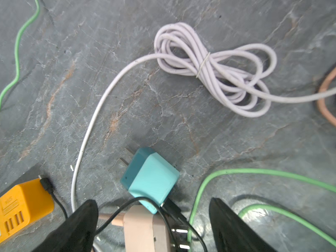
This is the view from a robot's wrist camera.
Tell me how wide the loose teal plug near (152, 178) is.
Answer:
About 4.5 centimeters
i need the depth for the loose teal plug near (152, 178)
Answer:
About 13.0 centimeters
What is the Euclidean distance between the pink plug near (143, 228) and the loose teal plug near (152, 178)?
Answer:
About 4.6 centimeters
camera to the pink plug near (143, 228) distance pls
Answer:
About 13.3 centimeters
